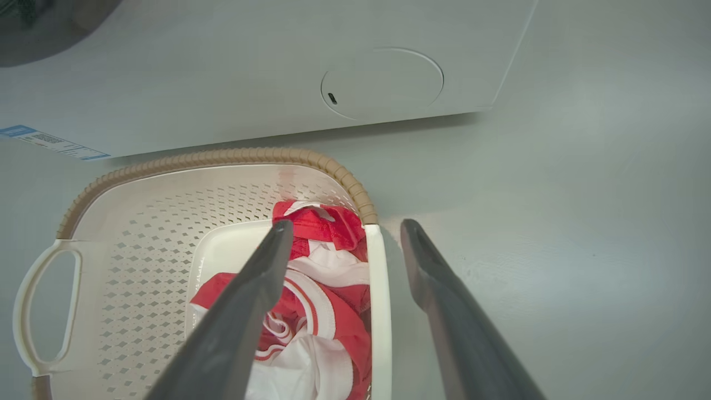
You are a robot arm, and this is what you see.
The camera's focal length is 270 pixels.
Can you measure point <418, 185> to point <105, 361>? Use metres. Use a full sentence.
Answer:
The Euclidean distance from point <418, 185> to point <105, 361> measures 0.371 m.
Looking at this photo, what's the depth of point <105, 361>? Use metres. Use a full sentence.
Answer:
Point <105, 361> sits 0.256 m from the camera.
does point <113, 264> exceed 0.6 m in distance from the camera
(Y/N)
Answer:
N.
camera to point <366, 148> distance pls
Use metres. Use a full sentence.
Answer:
The distance from the camera to point <366, 148> is 0.350 m.
Which is nearer to the camera, would you say: point <134, 256> or point <333, 354>? Use a full sentence.
Answer:
Checking point <134, 256> against point <333, 354>, the one with less depth is point <333, 354>.
Distance, point <333, 354> to point <113, 264>? Use metres. Use a full sentence.
Answer:
The vector from point <333, 354> to point <113, 264> has a length of 0.252 m.
depth of point <418, 185>
Use metres. Use a full sentence.
Answer:
Point <418, 185> appears at a camera distance of 0.322 m.
